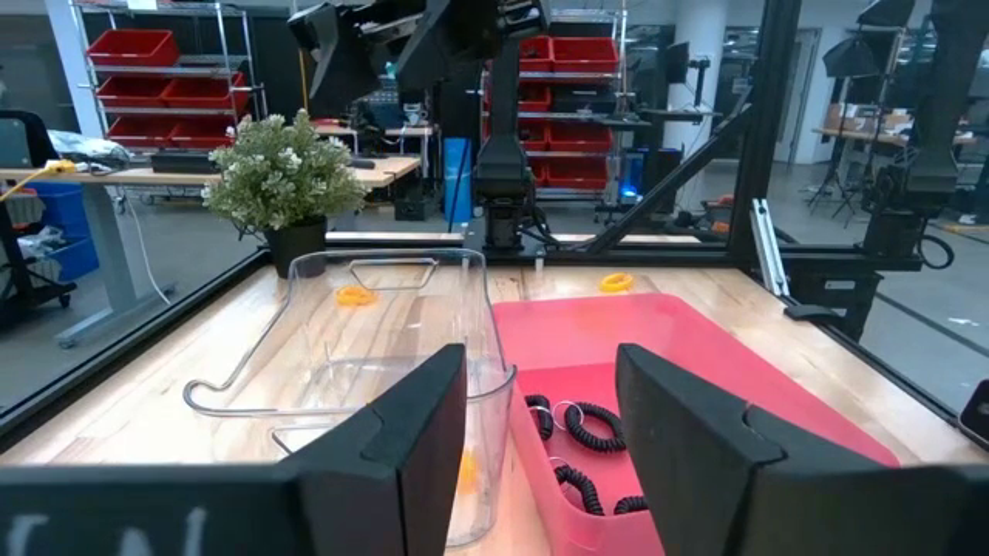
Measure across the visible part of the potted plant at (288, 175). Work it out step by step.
Physical size ≈ 15.7 cm
Edges: (238, 227), (324, 140)
Size in the image = sqrt((324 - 238)^2 + (227 - 140)^2) = 122 px
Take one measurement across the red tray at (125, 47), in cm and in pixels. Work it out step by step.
Physical size ≈ 58.0 cm
Edges: (90, 47), (176, 47)
Size in the image = 176 - 90 = 86 px
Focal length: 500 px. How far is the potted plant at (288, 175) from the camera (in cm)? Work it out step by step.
Distance from the camera = focal length * physical size / size in the image = 500 * 15.7 / 122 = 64.3 cm
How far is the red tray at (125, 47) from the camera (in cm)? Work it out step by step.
Distance from the camera = focal length * physical size / size in the image = 500 * 58.0 / 86 = 337.2 cm
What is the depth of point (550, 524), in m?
0.279
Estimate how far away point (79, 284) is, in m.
2.954
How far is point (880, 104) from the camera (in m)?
3.463
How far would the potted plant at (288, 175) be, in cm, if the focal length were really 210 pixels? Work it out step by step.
Distance from the camera = focal length * physical size / size in the image = 210 * 15.7 / 122 = 27.0 cm
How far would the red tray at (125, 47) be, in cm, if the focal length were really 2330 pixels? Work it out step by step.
Distance from the camera = focal length * physical size / size in the image = 2330 * 58.0 / 86 = 1571.4 cm
